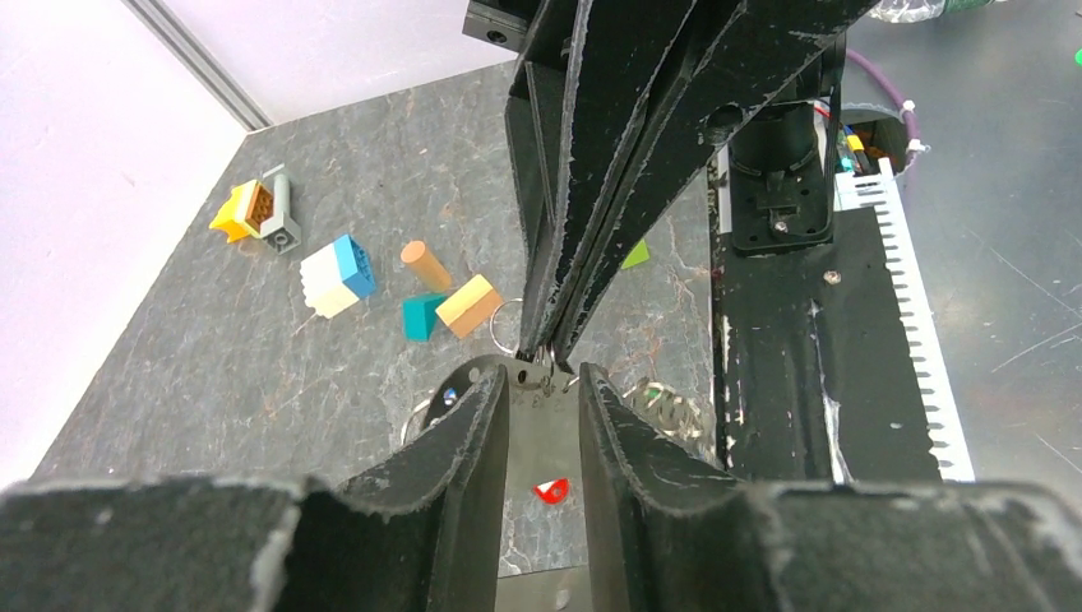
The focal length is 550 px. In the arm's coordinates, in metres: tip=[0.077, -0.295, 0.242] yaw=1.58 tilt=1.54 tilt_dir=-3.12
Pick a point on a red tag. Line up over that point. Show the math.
Red tag: at (550, 497)
Going straight down, the gripper lands at: (559, 398)
Gap right in the image ≈ -0.086 m
Gap up in the image ≈ 0.047 m, after correcting for the viewing angle (in raw pixels, the point is below the landing spot)
Image right, in the arm's axes = (cos(yaw), sin(yaw)) = (cos(1.58), sin(1.58)) = (-0.009, 1.000)
Image up, in the arm's axes = (-sin(yaw), cos(yaw)) = (-1.000, -0.009)
Move = gap right · image right + gap up · image up = -0.086 · (-0.009, 1.000) + 0.047 · (-1.000, -0.009) = (-0.046, -0.086) m
Target = tip + move = (0.077, -0.295) + (-0.046, -0.086) = (0.031, -0.381) m
Distance to move = √((-0.046)² + (-0.086)²) = 0.098 m
Lined up before the move (within 0.02 m)? 0.098 ≥ 0.02, so no
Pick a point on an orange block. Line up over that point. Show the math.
Orange block: at (475, 300)
Going straight down, the gripper lands at: (559, 398)
Gap right in the image ≈ -0.141 m
Gap up in the image ≈ 0.209 m
Image right, in the arm's axes = (cos(yaw), sin(yaw)) = (cos(1.58), sin(1.58)) = (-0.009, 1.000)
Image up, in the arm's axes = (-sin(yaw), cos(yaw)) = (-1.000, -0.009)
Move = gap right · image right + gap up · image up = -0.141 · (-0.009, 1.000) + 0.209 · (-1.000, -0.009) = (-0.208, -0.143) m
Target = tip + move = (0.077, -0.295) + (-0.208, -0.143) = (-0.131, -0.438) m
Distance to move = √((-0.208)² + (-0.143)²) = 0.252 m
Lined up before the move (within 0.02 m)? 0.252 ≥ 0.02, so no
